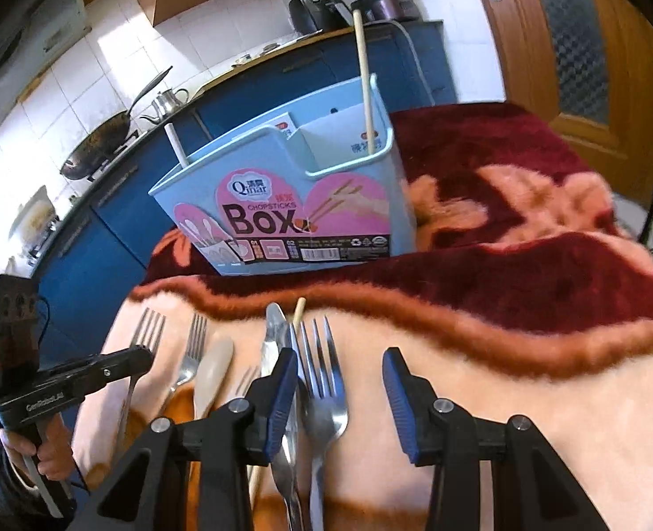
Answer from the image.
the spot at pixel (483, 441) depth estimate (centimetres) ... 5.9
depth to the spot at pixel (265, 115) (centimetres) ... 17.8
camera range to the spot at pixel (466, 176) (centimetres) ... 20.3
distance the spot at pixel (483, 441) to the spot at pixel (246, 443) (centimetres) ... 7.1
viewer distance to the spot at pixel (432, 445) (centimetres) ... 6.0
